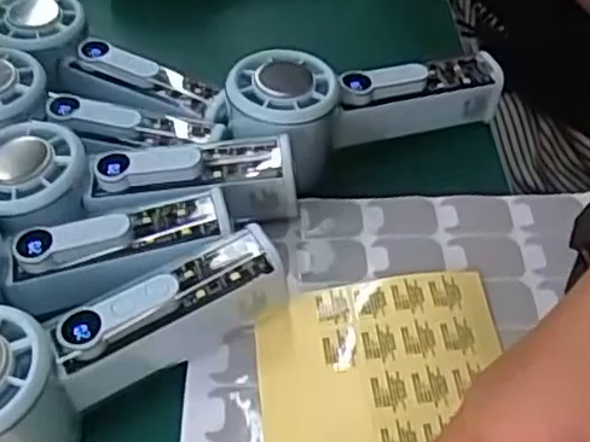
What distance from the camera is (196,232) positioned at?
0.340m

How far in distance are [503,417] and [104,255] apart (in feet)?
0.599

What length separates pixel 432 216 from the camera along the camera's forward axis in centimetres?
38.7

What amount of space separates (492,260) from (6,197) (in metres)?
0.228

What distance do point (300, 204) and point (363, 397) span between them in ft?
0.372

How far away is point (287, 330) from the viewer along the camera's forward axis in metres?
0.343

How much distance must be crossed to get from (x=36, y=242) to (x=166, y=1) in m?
0.289

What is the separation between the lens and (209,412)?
0.319 meters

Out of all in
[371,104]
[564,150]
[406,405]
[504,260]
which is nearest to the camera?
[406,405]

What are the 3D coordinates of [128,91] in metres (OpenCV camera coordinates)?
(-0.092, -0.072, 0.423)

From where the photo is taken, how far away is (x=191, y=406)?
321 millimetres

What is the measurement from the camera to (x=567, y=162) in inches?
26.91

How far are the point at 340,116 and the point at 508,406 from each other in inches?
8.55

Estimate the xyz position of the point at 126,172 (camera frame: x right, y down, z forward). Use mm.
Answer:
(-79, -23, 358)

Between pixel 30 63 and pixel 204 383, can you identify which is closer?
pixel 204 383

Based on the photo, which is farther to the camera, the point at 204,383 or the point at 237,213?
the point at 237,213

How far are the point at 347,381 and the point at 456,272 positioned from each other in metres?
0.075

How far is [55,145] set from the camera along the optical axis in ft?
1.189

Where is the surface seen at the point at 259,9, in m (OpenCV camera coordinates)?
(-0.027, -0.161, 0.577)

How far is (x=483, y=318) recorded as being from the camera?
1.120 ft

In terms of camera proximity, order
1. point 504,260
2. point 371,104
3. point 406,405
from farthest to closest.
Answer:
point 371,104 > point 504,260 > point 406,405

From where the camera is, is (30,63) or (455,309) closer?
(455,309)

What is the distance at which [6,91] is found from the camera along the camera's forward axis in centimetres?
39.0
